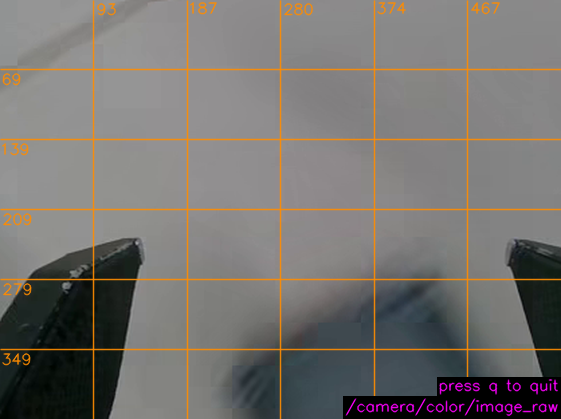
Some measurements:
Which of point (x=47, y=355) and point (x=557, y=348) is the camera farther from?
point (x=557, y=348)
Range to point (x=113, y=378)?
roughly 3.3 inches
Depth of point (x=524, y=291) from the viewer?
roughly 3.8 inches
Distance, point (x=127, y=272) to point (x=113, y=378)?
roughly 0.7 inches
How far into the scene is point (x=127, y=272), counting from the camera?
roughly 3.6 inches
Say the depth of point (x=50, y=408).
roughly 2.4 inches
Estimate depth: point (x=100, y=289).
roughly 3.1 inches
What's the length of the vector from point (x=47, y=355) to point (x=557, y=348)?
roughly 3.0 inches
